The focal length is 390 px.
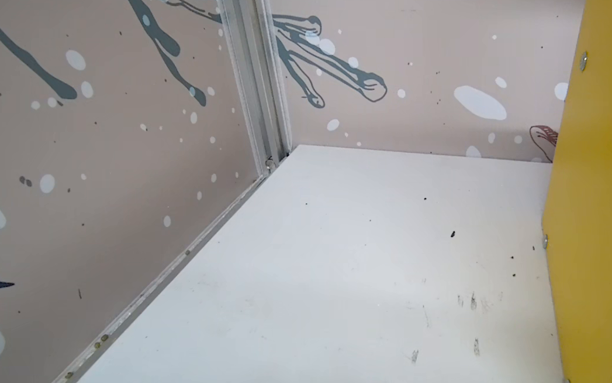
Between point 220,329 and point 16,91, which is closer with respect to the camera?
point 220,329

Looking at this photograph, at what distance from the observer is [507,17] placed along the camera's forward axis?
1.283 feet

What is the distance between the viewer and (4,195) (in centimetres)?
30.8

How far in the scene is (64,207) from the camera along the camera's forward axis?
343mm

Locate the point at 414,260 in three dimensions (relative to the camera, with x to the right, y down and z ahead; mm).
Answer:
(89, 52, 307)

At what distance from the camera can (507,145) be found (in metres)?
0.445

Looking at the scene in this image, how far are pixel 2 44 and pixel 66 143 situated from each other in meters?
0.069

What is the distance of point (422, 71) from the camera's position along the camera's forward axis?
1.486 ft

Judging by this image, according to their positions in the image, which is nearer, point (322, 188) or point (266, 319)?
point (266, 319)

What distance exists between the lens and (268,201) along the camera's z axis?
0.417m

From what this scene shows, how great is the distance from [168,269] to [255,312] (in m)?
0.175

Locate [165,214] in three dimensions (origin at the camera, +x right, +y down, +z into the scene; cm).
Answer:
(-13.5, 2.2, 43.1)

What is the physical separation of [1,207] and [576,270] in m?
0.367

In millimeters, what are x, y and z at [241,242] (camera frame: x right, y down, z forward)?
(-53, 43, 365)

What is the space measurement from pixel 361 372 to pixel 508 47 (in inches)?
13.93

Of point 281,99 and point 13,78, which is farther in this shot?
point 281,99

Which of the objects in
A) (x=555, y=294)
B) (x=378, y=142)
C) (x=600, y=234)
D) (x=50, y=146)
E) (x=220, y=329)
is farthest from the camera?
(x=378, y=142)

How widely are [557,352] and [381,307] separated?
0.383 feet

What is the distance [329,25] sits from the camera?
476 millimetres

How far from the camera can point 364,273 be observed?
30.6 centimetres

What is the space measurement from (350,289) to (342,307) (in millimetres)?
19

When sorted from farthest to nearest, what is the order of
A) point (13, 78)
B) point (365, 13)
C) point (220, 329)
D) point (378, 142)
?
point (378, 142)
point (365, 13)
point (13, 78)
point (220, 329)

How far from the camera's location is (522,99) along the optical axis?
41.6 cm
